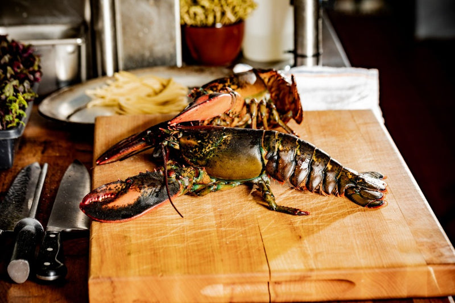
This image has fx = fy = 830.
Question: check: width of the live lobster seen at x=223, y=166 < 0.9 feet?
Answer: Yes

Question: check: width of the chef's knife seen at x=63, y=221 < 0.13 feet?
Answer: No

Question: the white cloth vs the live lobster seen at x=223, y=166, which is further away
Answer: The white cloth

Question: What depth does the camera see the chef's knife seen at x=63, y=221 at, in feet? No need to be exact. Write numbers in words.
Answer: Four feet

